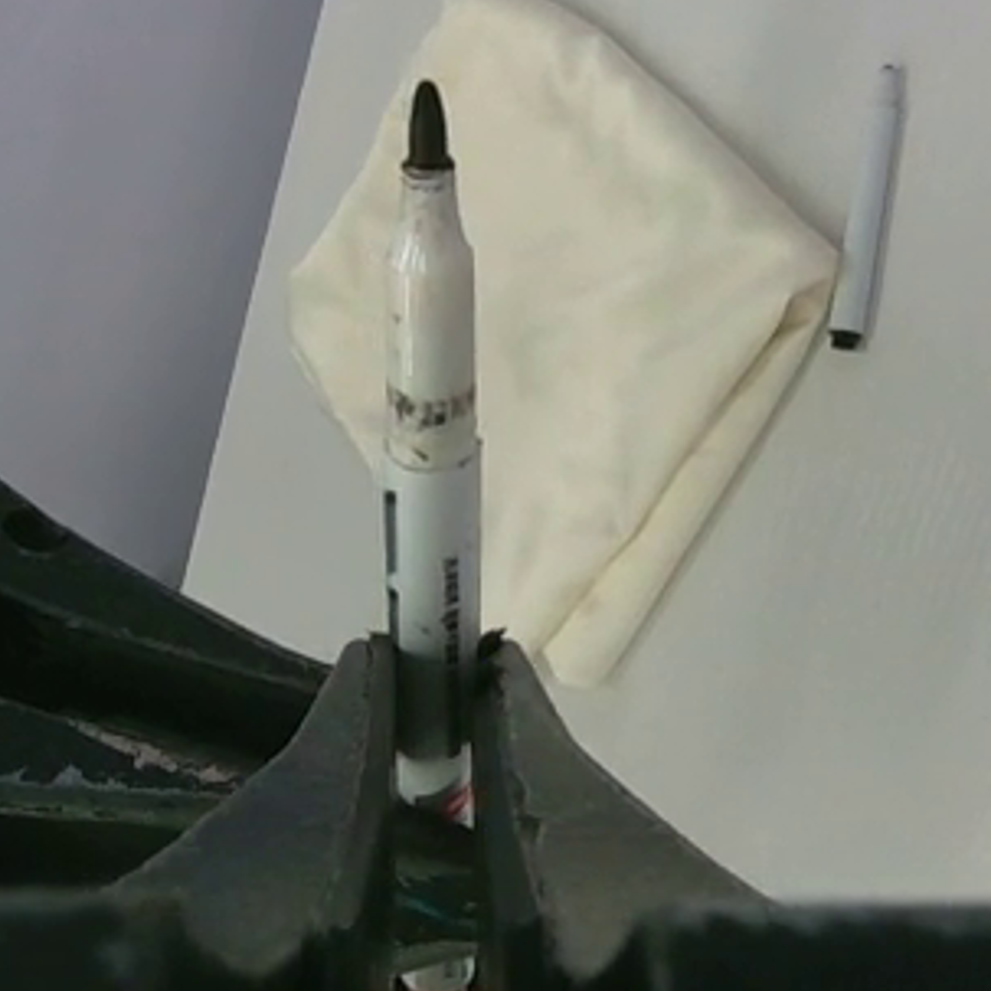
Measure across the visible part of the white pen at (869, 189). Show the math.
Actual span: about 8.3 cm
Edge pixels: (846, 349), (887, 68)
Apparent span = sqrt((887 - 846)^2 + (349 - 68)^2) = 284 px
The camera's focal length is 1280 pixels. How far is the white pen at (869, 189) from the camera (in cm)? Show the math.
Distance from the camera = focal length * actual span / apparent span = 1280 * 8.3 / 284 = 37.4 cm
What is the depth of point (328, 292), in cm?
55.2
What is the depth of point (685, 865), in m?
0.08
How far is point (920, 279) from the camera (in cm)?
35.9
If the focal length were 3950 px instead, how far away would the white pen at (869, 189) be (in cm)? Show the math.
Distance from the camera = focal length * actual span / apparent span = 3950 * 8.3 / 284 = 115.4 cm
